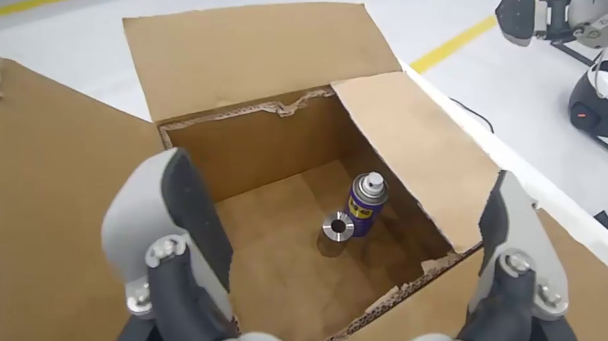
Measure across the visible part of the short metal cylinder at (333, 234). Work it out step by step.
Actual size ~ 6.1 cm
Edges: (321, 254), (347, 214)
Size in the image = sqrt((347 - 321)**2 + (254 - 214)**2) = 48 px
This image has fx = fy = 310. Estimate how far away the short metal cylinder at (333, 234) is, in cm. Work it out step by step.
Distance from the camera = focal length * actual size / size in the image = 310 * 6.1 / 48 = 39.4 cm
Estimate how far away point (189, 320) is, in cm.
6.2
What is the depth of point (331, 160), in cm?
48.7
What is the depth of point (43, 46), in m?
1.326
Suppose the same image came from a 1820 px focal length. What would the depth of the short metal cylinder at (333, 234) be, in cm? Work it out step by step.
Distance from the camera = focal length * actual size / size in the image = 1820 * 6.1 / 48 = 231.3 cm
